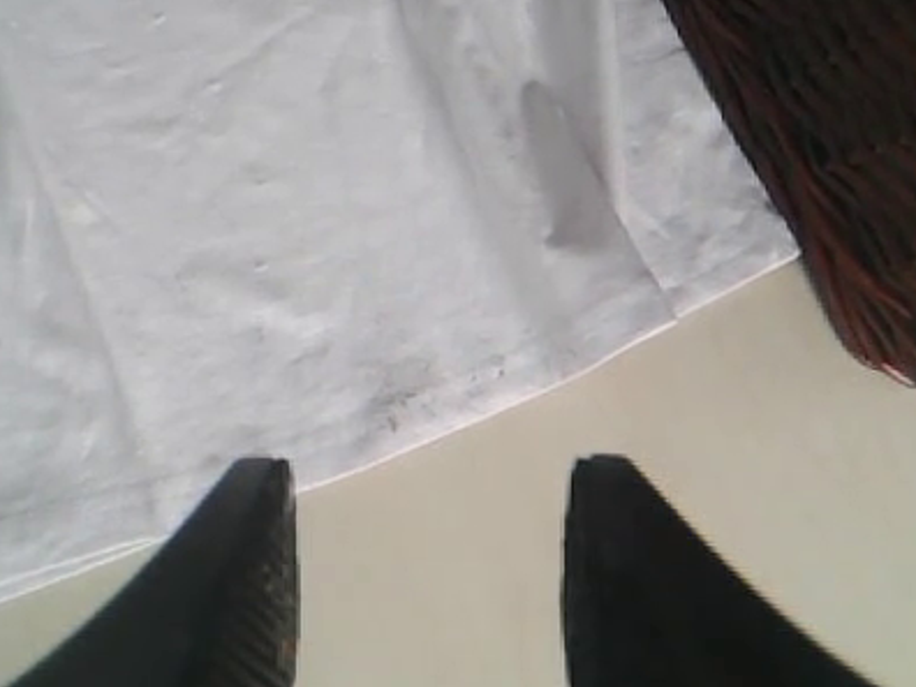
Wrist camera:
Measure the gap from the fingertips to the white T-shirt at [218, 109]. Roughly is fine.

34 centimeters

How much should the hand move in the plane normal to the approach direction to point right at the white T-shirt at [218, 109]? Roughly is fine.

left 8 centimeters / down 4 centimeters

